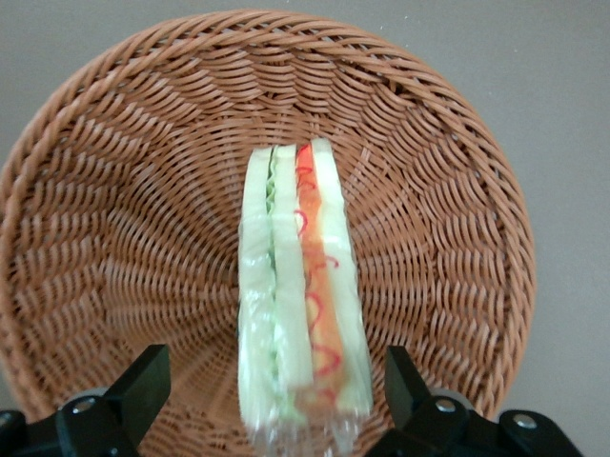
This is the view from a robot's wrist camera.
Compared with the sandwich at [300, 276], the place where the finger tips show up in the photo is lower.
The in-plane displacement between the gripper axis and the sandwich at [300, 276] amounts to 0.9 cm right and 3.6 cm up.
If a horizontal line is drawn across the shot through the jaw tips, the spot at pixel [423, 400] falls below it.
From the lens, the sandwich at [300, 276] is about 15.3 cm away.
